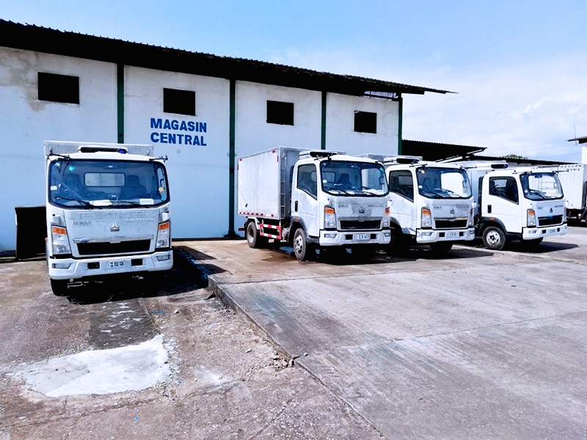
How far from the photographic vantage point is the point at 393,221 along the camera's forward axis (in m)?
11.1

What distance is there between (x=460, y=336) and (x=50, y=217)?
19.6ft

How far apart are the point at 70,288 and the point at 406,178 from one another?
8067mm

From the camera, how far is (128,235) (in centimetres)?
664

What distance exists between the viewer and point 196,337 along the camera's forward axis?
501cm

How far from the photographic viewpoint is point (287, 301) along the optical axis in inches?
243

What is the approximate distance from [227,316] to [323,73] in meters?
12.8

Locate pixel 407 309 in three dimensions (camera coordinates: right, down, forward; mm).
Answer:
(1603, 1253, 5855)

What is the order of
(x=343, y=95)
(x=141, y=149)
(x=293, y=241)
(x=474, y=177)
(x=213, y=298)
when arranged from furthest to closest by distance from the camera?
1. (x=343, y=95)
2. (x=474, y=177)
3. (x=293, y=241)
4. (x=141, y=149)
5. (x=213, y=298)

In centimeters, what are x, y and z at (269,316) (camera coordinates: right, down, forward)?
(-31, 126, 543)

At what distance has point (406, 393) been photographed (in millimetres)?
3463

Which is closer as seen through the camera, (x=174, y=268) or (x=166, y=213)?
(x=166, y=213)

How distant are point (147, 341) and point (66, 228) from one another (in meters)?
2.55

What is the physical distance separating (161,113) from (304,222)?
8001 millimetres

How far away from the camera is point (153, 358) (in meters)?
4.39

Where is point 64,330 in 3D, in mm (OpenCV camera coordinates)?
(-2899, 1396, 5270)

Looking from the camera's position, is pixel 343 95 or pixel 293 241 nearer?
pixel 293 241

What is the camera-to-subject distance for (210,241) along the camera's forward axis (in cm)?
1448

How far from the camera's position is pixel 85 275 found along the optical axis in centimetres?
637

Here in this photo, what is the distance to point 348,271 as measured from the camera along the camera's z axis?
28.4 ft

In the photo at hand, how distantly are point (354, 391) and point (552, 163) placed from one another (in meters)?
32.3

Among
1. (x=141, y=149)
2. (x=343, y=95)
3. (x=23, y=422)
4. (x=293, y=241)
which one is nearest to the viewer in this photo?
(x=23, y=422)

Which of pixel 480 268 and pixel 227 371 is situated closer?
pixel 227 371
